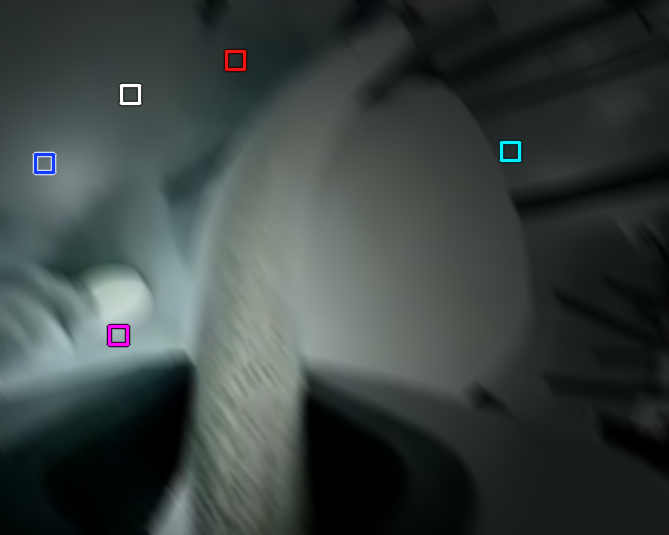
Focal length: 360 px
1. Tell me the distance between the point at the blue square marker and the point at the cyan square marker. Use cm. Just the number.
135.8
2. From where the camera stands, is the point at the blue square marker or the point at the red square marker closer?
point at the blue square marker
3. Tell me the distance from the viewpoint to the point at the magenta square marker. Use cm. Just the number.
69.7
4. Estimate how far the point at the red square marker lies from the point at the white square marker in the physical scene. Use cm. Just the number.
26.1
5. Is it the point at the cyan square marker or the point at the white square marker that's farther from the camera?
point at the cyan square marker
